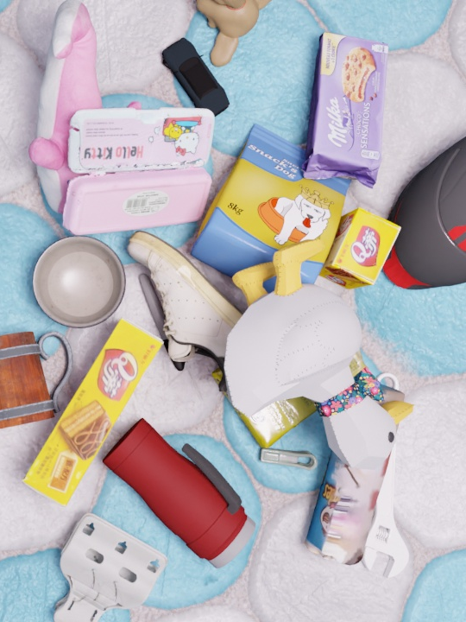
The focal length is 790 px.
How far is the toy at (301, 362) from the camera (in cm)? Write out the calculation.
Edges: (265, 262), (376, 470)
Real size parallel to the image plane ≈ 26.4 cm
Size in pixels = √((376 − 265)² + (470 − 262)²) = 236 px
Distance from the camera = focal length × real size / size in pixels = 790 × 26.4 / 236 = 88.4 cm
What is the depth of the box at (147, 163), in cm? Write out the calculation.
Edges: (67, 183), (210, 182)
Real size parallel to the image plane ≈ 17.5 cm
Size in pixels = √((210 − 67)² + (183 − 182)²) = 143 px
Distance from the camera = focal length × real size / size in pixels = 790 × 17.5 / 143 = 96.7 cm
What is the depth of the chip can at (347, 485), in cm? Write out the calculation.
Edges: (401, 402), (398, 572)
Real size parallel to the image plane ≈ 21.8 cm
Size in pixels = √((401 − 398)² + (572 − 402)²) = 170 px
Distance from the camera = focal length × real size / size in pixels = 790 × 21.8 / 170 = 101.3 cm
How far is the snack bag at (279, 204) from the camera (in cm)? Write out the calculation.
Edges: (298, 145), (229, 276)
Real size parallel to the image plane ≈ 19.2 cm
Size in pixels = √((298 − 229)² + (276 − 145)²) = 148 px
Distance from the camera = focal length × real size / size in pixels = 790 × 19.2 / 148 = 102.5 cm
